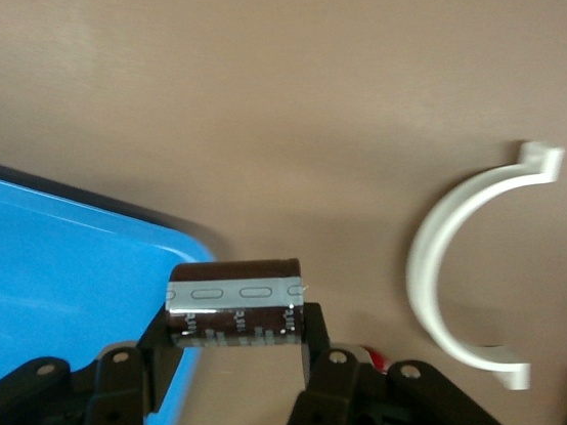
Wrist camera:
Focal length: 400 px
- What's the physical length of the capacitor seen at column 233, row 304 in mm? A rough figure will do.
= 47
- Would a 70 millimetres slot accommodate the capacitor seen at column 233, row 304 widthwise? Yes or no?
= Yes
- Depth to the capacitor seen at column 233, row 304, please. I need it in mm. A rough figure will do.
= 135
